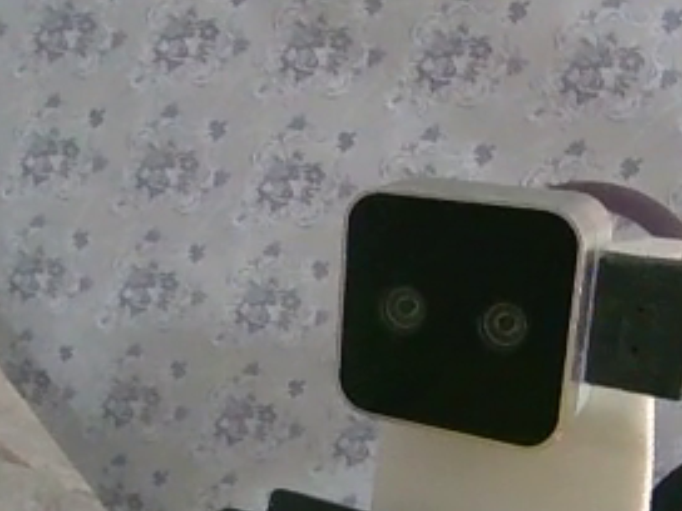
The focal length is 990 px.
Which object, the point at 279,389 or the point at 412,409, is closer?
the point at 412,409

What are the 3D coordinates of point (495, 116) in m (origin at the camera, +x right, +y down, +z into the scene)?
(0.094, -0.086, 0.629)

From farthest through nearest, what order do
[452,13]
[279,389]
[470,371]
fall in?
[279,389], [452,13], [470,371]

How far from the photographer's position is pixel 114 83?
667mm

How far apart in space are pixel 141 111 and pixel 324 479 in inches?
11.31

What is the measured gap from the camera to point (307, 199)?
0.659 m

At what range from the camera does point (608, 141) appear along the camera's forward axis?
24.41 inches

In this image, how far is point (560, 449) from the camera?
6.62 inches

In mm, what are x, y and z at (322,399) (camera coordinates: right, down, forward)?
(-14, 101, 684)

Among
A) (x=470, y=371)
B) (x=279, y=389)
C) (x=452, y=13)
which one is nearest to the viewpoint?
(x=470, y=371)

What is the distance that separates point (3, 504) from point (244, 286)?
216mm

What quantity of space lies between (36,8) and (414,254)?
22.43 inches

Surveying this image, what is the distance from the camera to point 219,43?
2.131ft

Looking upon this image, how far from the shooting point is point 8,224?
701 mm

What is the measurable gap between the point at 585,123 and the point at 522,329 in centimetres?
48.2

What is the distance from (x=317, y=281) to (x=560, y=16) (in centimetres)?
22.5

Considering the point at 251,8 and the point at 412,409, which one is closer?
the point at 412,409

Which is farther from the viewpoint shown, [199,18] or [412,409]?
[199,18]

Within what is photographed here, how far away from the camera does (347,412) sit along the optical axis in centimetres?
68.2

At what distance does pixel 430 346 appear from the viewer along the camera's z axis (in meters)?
0.168

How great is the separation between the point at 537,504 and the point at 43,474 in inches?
20.56

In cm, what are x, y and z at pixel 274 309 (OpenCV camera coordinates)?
(-4.7, 3.7, 67.8)

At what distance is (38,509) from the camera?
603 mm
